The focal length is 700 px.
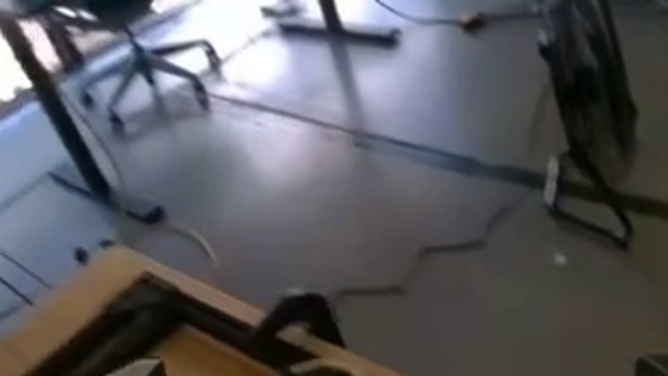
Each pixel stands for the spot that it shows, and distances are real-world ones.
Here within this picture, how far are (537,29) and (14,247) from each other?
2.220 m

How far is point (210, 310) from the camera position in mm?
648

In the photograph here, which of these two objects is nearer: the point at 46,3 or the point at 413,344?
the point at 413,344

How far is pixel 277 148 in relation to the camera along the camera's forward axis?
270.7 centimetres

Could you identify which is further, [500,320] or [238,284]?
[238,284]

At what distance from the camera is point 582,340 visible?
5.237 feet

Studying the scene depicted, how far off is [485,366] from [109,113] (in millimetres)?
2293

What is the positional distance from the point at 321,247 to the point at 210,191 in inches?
24.56

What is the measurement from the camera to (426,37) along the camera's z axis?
10.372ft

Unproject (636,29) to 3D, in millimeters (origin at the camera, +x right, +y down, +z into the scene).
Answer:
(1161, -604, 2729)

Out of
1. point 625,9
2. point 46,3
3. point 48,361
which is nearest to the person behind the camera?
point 48,361

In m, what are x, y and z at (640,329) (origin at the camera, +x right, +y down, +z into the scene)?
(0.711, 0.327, 1.578)

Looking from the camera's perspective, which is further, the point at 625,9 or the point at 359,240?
the point at 625,9

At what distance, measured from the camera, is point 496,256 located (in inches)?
75.10

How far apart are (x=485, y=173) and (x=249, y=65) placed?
5.136 ft

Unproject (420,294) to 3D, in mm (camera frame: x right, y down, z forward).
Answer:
(233, 289, 1860)

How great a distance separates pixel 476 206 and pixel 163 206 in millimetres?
1146

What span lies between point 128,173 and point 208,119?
1.416ft

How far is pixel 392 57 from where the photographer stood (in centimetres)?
309.5

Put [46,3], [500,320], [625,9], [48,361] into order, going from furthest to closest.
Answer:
[625,9]
[46,3]
[500,320]
[48,361]

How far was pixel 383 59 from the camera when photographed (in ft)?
10.156

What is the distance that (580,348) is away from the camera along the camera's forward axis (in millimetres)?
1580

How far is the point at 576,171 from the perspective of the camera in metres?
2.103
